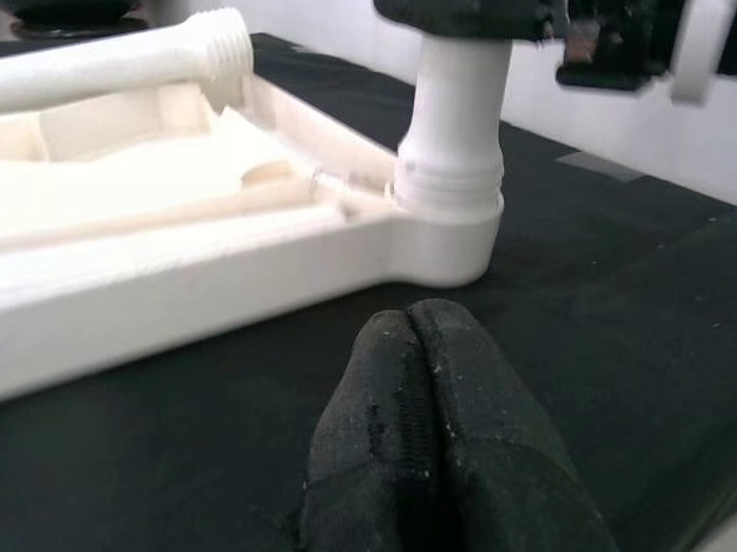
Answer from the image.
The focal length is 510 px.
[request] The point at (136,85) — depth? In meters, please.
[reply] Looks like 0.391 m.
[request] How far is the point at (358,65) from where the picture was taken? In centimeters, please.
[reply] I'd say 68.0 cm.
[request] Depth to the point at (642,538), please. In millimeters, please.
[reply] 159 mm from the camera.
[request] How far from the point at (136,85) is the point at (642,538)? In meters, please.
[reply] About 0.419 m, straight-line.
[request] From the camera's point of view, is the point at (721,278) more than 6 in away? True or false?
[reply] true
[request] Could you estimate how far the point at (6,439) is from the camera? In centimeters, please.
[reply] About 17.7 cm.
